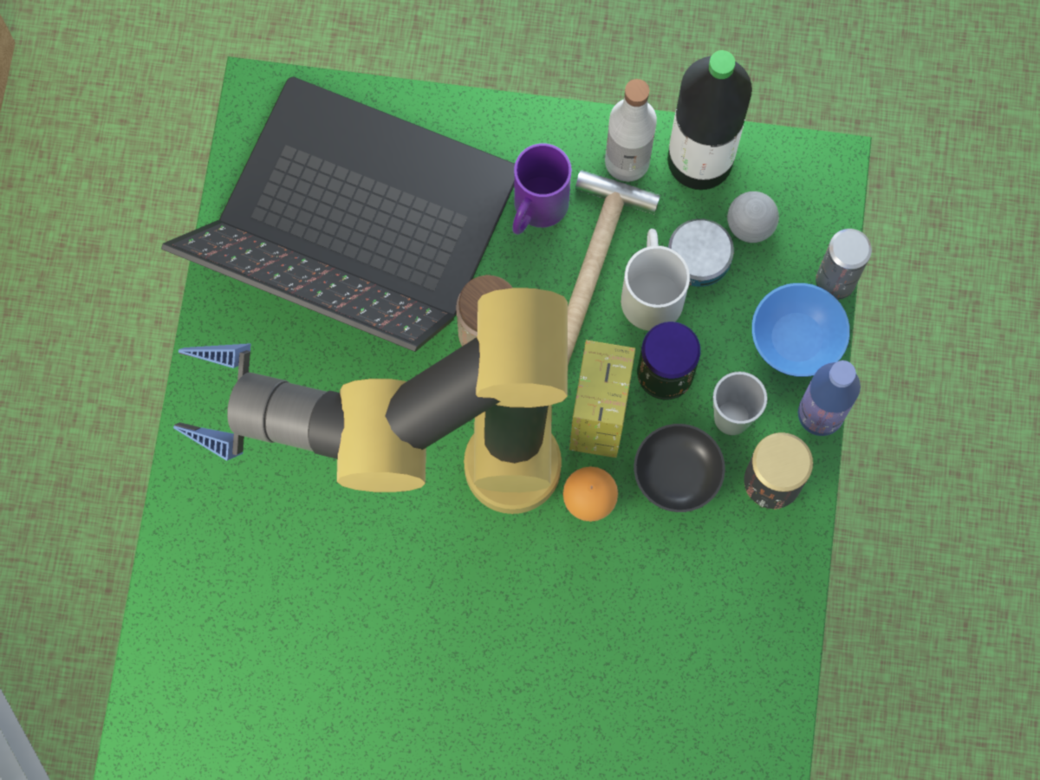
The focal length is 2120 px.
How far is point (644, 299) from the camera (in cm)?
277.7
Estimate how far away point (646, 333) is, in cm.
276.8
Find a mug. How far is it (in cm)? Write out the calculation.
Position in the image: (654, 285)
Edges: (644, 329), (664, 247)
Span in the image = sqrt((664 - 644)**2 + (329 - 247)**2) = 84 px
Real span ~ 11.3 cm
Distance = focal length * real span / span in the image = 2120 * 11.3 / 84 = 285.2 cm
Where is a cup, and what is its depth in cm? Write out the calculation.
Position in the image: (737, 402)
Edges: (715, 422), (758, 379)
Span in the image = sqrt((758 - 715)**2 + (422 - 379)**2) = 61 px
Real span ~ 7.7 cm
Distance = focal length * real span / span in the image = 2120 * 7.7 / 61 = 267.6 cm
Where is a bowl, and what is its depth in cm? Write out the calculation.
Position in the image: (679, 468)
Edges: (634, 468), (724, 468)
Span in the image = 724 - 634 = 90 px
Real span ~ 11.3 cm
Distance = focal length * real span / span in the image = 2120 * 11.3 / 90 = 266.2 cm
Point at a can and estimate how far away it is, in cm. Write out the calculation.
Position in the image: (668, 360)
Edges: (639, 354), (695, 366)
Span in the image = sqrt((695 - 639)**2 + (366 - 354)**2) = 57 px
Real span ~ 7.1 cm
Distance = focal length * real span / span in the image = 2120 * 7.1 / 57 = 264.1 cm
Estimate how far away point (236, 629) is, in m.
2.662
